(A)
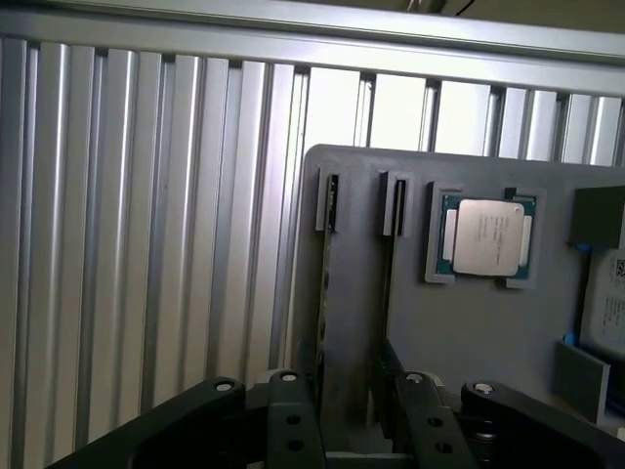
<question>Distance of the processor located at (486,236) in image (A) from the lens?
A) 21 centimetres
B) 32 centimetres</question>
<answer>A) 21 centimetres</answer>
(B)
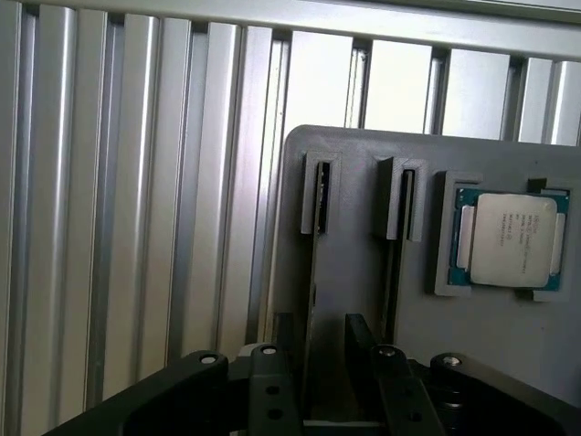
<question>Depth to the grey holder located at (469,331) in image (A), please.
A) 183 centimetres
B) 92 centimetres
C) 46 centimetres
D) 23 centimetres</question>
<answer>D) 23 centimetres</answer>
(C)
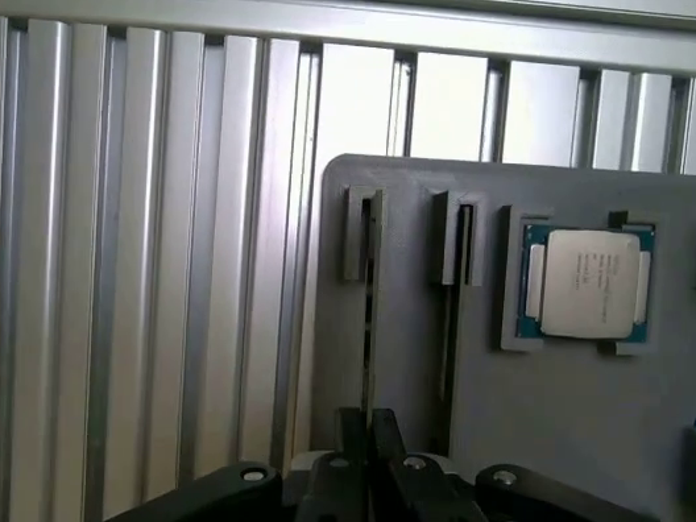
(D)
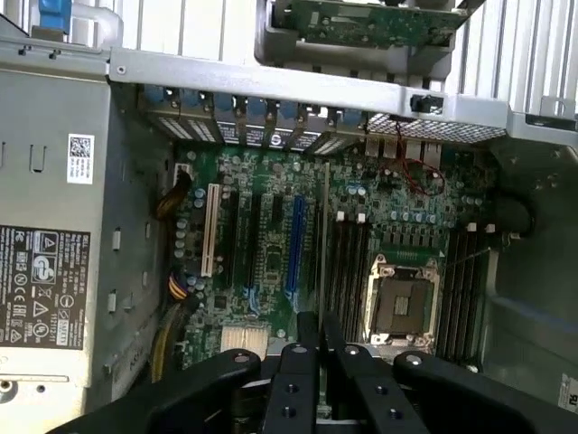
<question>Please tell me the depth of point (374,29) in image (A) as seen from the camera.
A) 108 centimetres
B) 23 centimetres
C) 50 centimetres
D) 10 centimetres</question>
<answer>B) 23 centimetres</answer>
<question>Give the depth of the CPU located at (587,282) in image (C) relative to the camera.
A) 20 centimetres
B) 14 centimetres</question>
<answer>A) 20 centimetres</answer>
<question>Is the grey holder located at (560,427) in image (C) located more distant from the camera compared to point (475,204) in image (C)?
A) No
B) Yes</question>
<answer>B) Yes</answer>
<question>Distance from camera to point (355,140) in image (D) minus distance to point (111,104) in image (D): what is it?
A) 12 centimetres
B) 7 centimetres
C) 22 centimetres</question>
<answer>B) 7 centimetres</answer>
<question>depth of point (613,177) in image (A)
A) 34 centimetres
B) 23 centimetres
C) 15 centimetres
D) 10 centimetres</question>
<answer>B) 23 centimetres</answer>
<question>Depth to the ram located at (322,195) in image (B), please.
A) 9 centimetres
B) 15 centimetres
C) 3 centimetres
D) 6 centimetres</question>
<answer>B) 15 centimetres</answer>
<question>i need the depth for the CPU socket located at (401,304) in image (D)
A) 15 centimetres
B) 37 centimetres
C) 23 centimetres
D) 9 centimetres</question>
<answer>B) 37 centimetres</answer>
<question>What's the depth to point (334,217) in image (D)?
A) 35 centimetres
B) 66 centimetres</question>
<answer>A) 35 centimetres</answer>
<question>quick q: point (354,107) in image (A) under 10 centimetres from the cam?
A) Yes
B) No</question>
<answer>B) No</answer>
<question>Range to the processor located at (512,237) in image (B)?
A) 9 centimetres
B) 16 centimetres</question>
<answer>B) 16 centimetres</answer>
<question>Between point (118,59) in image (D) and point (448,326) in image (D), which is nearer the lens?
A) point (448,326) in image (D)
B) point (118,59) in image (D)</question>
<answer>B) point (118,59) in image (D)</answer>
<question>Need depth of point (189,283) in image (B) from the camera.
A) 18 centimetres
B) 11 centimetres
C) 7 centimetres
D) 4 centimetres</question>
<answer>A) 18 centimetres</answer>
